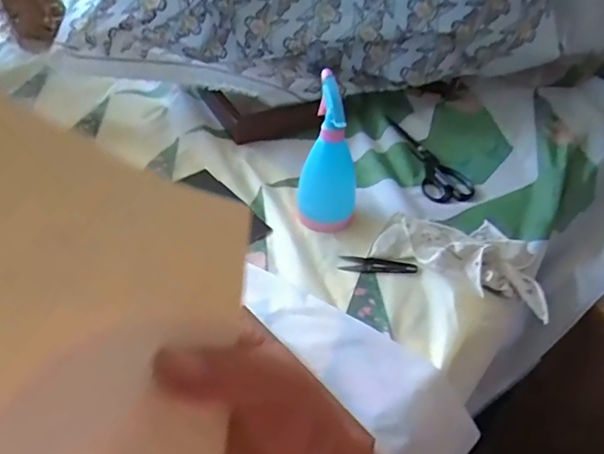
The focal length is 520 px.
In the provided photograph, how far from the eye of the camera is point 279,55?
941 millimetres

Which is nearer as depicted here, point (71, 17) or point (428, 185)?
point (428, 185)

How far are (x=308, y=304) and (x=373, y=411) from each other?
0.484 ft

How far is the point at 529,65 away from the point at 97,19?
0.828 metres

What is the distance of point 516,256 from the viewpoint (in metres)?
0.698

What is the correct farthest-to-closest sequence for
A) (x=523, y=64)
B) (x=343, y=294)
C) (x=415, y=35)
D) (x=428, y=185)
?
(x=523, y=64)
(x=415, y=35)
(x=428, y=185)
(x=343, y=294)

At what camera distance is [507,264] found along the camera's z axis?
26.21 inches

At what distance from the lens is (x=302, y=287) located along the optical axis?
642 mm

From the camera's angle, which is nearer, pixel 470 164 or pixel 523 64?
pixel 470 164

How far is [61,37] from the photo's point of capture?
88.5 centimetres

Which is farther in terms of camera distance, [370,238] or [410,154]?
[410,154]

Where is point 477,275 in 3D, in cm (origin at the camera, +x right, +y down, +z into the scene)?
(22.2, 6.2, 65.8)

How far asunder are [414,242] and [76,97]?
2.213 feet

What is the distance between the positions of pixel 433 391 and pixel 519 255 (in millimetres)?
251

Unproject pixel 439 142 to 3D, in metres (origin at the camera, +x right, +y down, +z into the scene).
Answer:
(0.253, -0.156, 0.960)

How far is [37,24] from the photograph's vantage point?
1.061m

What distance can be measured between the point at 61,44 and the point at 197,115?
252 millimetres

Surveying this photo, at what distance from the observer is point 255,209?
0.756 metres

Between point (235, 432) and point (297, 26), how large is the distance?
79.4cm

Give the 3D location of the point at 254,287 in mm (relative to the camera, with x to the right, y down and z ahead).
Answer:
(-58, 74, 637)

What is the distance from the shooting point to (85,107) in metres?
0.966

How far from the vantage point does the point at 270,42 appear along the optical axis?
3.056ft

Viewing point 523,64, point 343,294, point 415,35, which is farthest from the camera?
point 523,64
